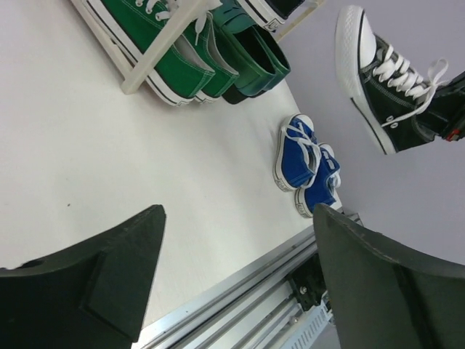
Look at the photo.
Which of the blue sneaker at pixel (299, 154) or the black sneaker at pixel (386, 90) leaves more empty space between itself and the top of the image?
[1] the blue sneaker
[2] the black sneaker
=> [1] the blue sneaker
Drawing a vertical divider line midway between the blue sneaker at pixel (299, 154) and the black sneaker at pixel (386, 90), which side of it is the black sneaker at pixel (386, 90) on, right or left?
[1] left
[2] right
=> [2] right
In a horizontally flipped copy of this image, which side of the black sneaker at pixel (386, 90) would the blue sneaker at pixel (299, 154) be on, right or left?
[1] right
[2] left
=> [1] right
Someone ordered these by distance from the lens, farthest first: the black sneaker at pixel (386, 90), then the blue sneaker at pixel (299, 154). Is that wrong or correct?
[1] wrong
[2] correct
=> [1] wrong
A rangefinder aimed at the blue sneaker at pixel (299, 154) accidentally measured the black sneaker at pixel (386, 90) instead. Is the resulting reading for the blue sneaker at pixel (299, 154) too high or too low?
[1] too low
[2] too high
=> [1] too low
